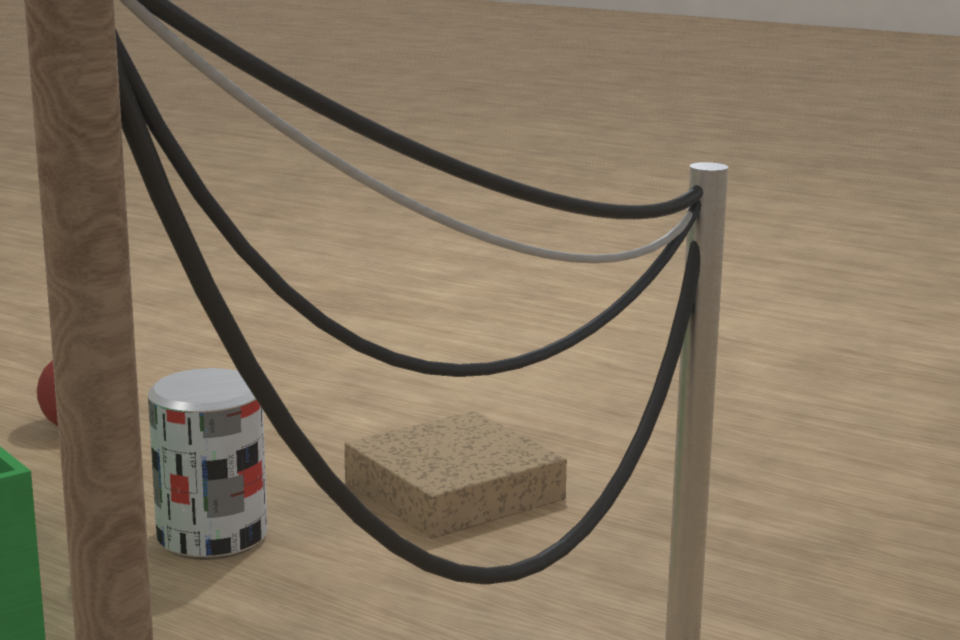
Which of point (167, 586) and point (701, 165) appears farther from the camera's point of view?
point (167, 586)

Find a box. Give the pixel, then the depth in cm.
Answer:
(454, 472), 106.3 cm

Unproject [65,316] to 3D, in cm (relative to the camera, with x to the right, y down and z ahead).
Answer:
(-12.4, -0.1, 45.8)

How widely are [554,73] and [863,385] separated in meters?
1.813

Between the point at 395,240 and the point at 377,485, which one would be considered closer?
the point at 377,485

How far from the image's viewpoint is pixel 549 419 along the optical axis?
1249mm

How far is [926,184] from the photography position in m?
2.108

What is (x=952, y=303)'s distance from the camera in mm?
1570

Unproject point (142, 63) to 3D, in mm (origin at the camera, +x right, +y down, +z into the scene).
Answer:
(-691, -525, 3129)

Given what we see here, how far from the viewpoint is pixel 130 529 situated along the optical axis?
483mm

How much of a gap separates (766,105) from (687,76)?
13.66 inches

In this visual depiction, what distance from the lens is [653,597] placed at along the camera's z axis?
95.9 centimetres

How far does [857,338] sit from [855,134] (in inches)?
42.34

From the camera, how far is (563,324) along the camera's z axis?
1.491 m

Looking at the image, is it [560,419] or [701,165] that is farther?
[560,419]

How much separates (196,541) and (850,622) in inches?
16.41

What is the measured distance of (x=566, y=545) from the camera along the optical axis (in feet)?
2.228

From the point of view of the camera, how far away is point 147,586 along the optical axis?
0.496 meters
